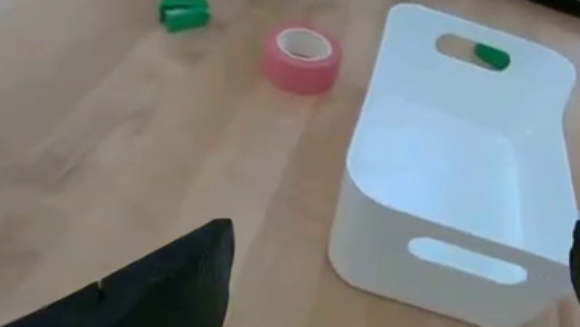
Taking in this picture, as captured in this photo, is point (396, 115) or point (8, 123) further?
point (396, 115)

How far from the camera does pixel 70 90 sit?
13.77 inches

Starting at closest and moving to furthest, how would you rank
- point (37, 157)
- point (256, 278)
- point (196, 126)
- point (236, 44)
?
point (256, 278)
point (37, 157)
point (196, 126)
point (236, 44)

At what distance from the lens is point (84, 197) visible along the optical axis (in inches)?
11.64

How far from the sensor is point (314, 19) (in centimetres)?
46.5

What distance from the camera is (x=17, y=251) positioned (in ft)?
0.879

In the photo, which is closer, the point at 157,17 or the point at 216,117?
the point at 216,117

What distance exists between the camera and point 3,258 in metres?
0.265

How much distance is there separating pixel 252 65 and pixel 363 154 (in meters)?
0.119

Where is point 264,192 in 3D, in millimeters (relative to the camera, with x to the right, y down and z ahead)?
(-15, 18, 317)

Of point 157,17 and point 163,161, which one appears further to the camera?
point 157,17

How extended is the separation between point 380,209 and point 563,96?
19.7 centimetres

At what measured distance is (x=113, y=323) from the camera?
6.8cm

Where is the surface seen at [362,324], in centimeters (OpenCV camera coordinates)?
(3.9, 8.5, 26.6)

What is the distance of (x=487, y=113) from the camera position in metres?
0.384

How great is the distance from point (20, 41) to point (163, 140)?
0.447 feet

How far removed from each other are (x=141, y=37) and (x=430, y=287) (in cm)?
28.7

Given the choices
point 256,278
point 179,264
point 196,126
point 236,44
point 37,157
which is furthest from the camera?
point 236,44

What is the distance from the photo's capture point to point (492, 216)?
0.331 meters

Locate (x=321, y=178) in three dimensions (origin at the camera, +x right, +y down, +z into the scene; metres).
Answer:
(0.022, 0.010, 0.331)

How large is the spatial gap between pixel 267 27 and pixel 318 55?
66 mm

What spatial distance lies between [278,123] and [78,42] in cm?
15.9

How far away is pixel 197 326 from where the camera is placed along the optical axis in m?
0.092
